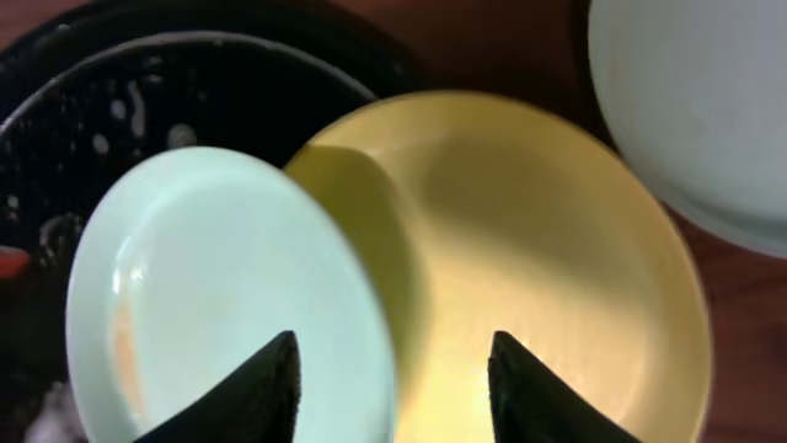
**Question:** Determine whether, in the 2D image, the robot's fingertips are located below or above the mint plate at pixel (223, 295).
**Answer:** below

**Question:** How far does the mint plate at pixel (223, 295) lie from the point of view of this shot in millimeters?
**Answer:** 198

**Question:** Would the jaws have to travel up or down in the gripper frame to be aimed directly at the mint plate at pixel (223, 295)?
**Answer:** down

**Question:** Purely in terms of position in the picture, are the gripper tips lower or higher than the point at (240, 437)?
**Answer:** higher

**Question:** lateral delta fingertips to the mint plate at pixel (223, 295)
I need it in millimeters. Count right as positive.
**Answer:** -84

